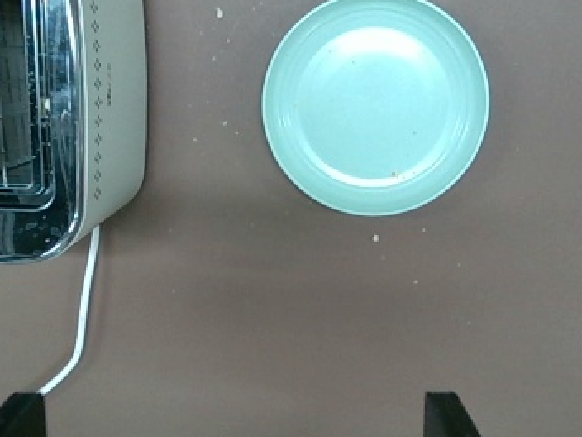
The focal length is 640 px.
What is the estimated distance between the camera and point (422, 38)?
0.556 meters

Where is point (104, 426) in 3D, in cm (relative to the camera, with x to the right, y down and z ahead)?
(-19.2, 21.3, 67.5)

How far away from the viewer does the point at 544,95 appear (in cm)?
57.6

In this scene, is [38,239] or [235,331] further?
[235,331]

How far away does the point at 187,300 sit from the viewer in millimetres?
637

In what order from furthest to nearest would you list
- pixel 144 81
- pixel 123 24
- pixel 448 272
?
pixel 448 272
pixel 144 81
pixel 123 24

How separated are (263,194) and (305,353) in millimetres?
165

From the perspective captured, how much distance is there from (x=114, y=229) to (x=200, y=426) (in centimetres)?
22.1

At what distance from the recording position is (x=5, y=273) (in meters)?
0.638

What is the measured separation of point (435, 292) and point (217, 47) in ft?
1.019

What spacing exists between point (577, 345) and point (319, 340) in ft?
0.816

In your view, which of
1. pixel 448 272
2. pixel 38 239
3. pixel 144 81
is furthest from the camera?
pixel 448 272

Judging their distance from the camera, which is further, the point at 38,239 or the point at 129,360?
the point at 129,360

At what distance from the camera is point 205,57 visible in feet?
1.898

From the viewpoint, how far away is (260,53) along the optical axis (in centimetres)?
57.6

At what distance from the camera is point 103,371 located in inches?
25.99

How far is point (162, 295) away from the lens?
0.637m

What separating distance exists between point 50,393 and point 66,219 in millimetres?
308

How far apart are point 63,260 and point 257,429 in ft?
0.848

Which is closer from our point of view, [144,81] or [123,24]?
[123,24]

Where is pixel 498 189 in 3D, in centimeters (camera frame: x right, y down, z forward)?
(19.3, -2.8, 59.9)

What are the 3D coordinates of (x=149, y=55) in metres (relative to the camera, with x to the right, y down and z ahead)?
(-0.131, -0.151, 0.580)

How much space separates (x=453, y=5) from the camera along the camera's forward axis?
1.836 ft
